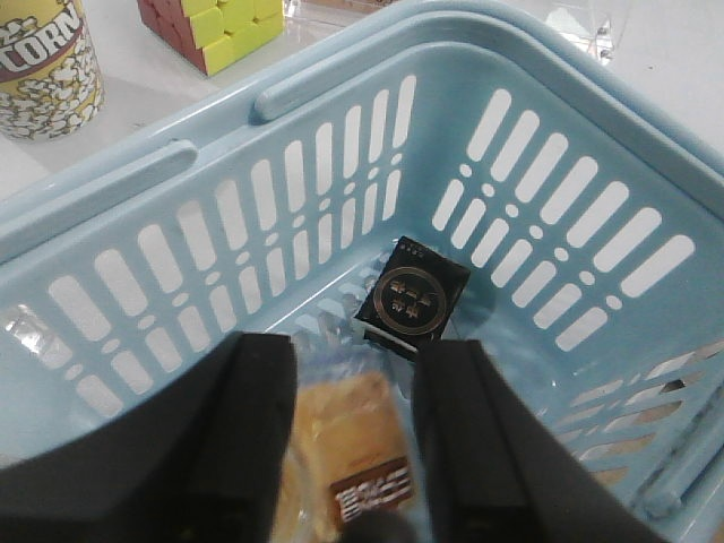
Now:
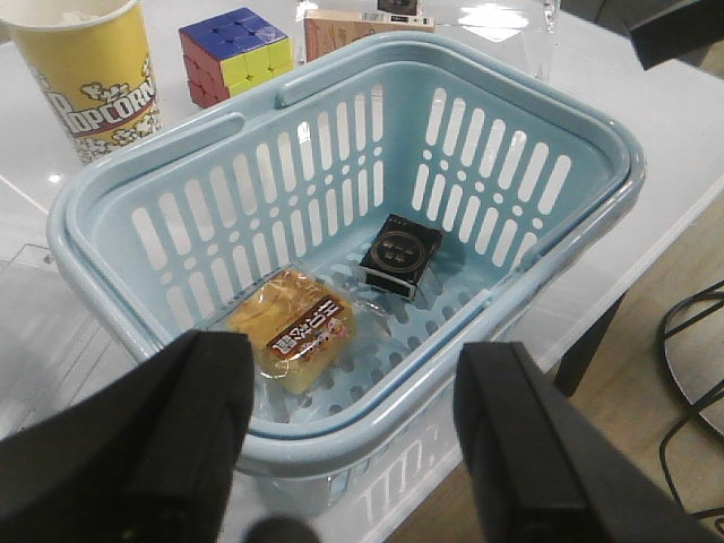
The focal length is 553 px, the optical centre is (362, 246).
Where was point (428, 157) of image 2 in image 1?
[465, 174]
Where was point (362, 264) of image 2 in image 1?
[361, 316]
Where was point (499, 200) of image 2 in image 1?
[562, 257]
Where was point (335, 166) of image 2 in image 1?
[335, 188]
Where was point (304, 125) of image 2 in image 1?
[296, 144]
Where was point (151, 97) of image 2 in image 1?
[74, 33]
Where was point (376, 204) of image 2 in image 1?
[384, 218]
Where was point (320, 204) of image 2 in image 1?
[310, 235]
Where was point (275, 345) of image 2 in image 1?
hidden
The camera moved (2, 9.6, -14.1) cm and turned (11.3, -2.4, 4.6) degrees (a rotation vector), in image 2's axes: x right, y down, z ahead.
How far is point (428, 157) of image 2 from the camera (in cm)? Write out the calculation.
Same point in image 1: (465, 174)
Lens distortion: small
Without the rotation = (465, 174) rotated by (-11.3, 2.4, -4.6) degrees = (487, 274)
Disparity in y = 274 − 157 = 117 px
Pixels from centre = 274 − 246 = 28 px
Depth = (focal length × move down − pixels from centre × move ahead) ÷ disparity = (553 × 9.6 − 28 × (-14.1)) ÷ 117 = (5308.8 − (-394.8)) ÷ 117 = 5703.6 ÷ 117 = 48.7 cm
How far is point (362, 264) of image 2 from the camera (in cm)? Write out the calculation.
Same point in image 1: (361, 316)
Lens distortion: small
Without the rotation = (361, 316) rotated by (-11.3, 2.4, -4.6) degrees = (395, 430)
Disparity in y = 430 − 264 = 166 px
Pixels from centre = 430 − 246 = 184 px
Depth = (focal length × move down − pixels from centre × move ahead) ÷ disparity = (553 × 9.6 − 184 × (-14.1)) ÷ 166 = (5308.8 − (-2594.4)) ÷ 166 = 7903.2 ÷ 166 = 47.6 cm
